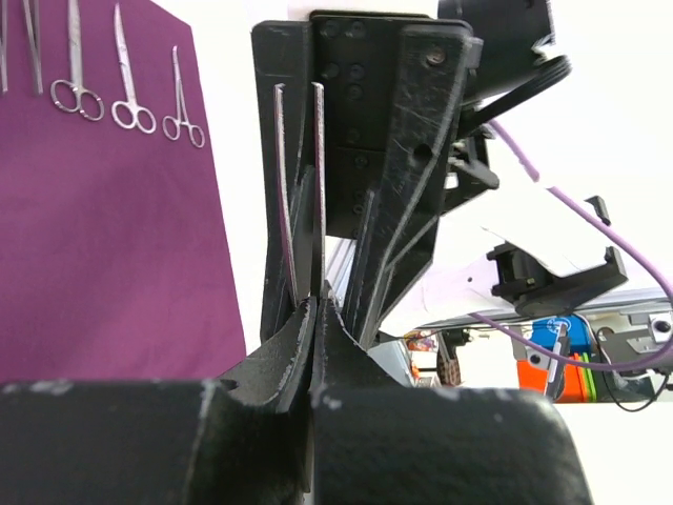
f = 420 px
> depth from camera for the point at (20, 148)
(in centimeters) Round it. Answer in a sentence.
The point at (20, 148) is at a depth of 33 centimeters.
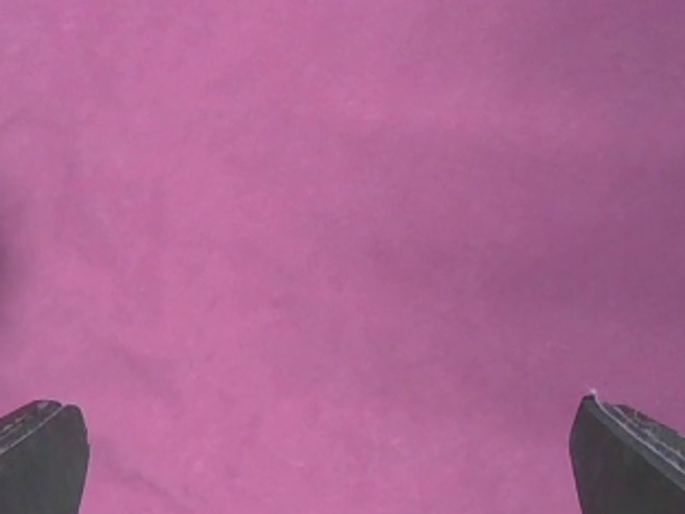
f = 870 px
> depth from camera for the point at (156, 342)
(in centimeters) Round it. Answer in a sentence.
The point at (156, 342) is at a depth of 31 centimeters.
